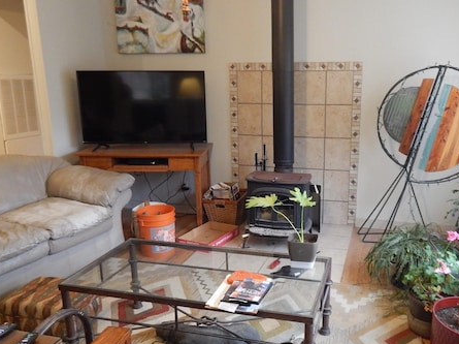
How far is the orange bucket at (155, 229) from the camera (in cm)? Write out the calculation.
Edges: (155, 203), (155, 258)
Real size: about 41.7 cm
Size in the image = 258 - 203 = 55 px
Focal length: about 410 px
Depth = focal length * real size / size in the image = 410 * 41.7 / 55 = 310.9 cm
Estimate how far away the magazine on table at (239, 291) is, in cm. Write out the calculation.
Edges: (205, 307), (272, 280)
Real size: about 30.6 cm
Size in the image = sqrt((272 - 205)^2 + (307 - 280)^2) = 72 px
Depth = focal length * real size / size in the image = 410 * 30.6 / 72 = 174.2 cm
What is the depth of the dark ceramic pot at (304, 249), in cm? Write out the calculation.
Edges: (287, 247), (317, 247)
Real size: about 14.9 cm
Size in the image = 317 - 287 = 30 px
Depth = focal length * real size / size in the image = 410 * 14.9 / 30 = 203.6 cm
